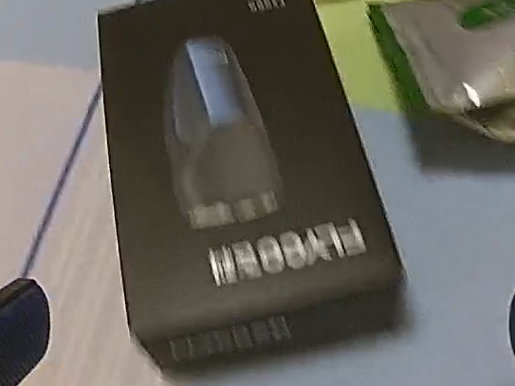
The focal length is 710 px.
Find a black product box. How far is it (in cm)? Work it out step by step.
Location: (255, 237)
Endpoints: (113, 194), (361, 145)
Size in pixels = sqrt((361 - 113)^2 + (194 - 145)^2) = 253 px
Real size ≈ 7.7 cm
Distance = focal length * real size / size in pixels = 710 * 7.7 / 253 = 21.6 cm
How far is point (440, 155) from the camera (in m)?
0.260
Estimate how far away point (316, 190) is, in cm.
20.6
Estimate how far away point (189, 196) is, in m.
0.207
